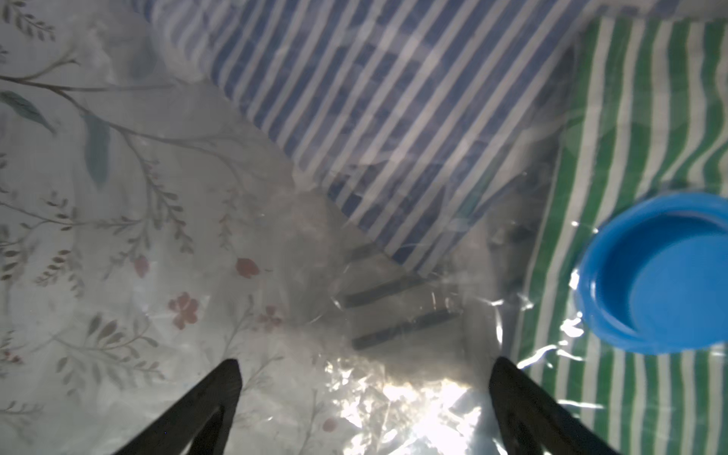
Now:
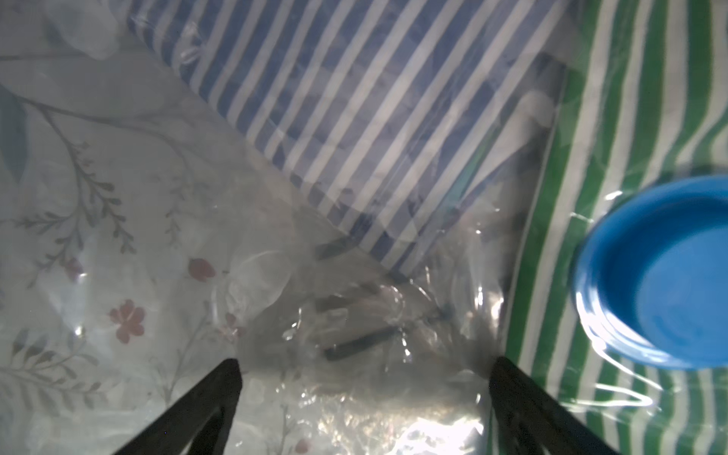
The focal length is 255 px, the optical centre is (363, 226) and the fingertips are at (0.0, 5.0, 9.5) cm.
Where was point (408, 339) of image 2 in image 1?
[426, 333]
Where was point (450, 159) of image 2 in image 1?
[463, 180]
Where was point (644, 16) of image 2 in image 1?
[631, 63]
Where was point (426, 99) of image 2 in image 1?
[445, 127]
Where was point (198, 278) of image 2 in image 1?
[244, 275]
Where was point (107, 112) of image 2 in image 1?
[175, 135]
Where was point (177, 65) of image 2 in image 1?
[237, 97]
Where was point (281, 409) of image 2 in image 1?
[312, 391]
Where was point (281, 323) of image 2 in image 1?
[314, 315]
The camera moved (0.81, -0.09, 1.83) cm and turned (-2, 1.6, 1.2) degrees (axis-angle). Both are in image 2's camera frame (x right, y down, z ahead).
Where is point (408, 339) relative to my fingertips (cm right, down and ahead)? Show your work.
In image 1: (426, 333)
Lens distortion: small
Corrected for the turn = (426, 333) rotated by (2, -1.6, -1.2) degrees = (420, 321)
Disparity in y = 321 - 339 = -18 px
Pixels from centre = 321 - 226 = 95 px
Depth = (focal length * move down - pixels from centre * move ahead) / disparity = (255 * (-0.09) - 95 * 1.83) / (-18) = (-22.95 - 173.85) / (-18) = -196.8 / (-18) = 10.9 cm
Right of the camera: about 1.9 cm
Down from the camera: about 4.5 cm
From the fingertips = (right, down, depth) - fingertips = (1.9, 4.5, 10.9) - (0.0, 5.0, 9.5) = (1.9, -0.5, 1.4) cm
If I closed now, would that point be between the fingertips? maybe
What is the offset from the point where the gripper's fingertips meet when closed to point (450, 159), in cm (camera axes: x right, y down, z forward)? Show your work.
In image 1: (463, 180)
Lens distortion: small, but non-square pixels can throw off triangulation
Depth by eye: about 9.3 cm
Right of the camera: about 3.2 cm
Down from the camera: about -2.3 cm
From the fingertips = (right, down, depth) - fingertips = (3.2, -2.3, 9.3) - (0.0, 5.0, 9.5) = (3.2, -7.3, -0.2) cm
If I closed now, would that point be between the fingertips? no
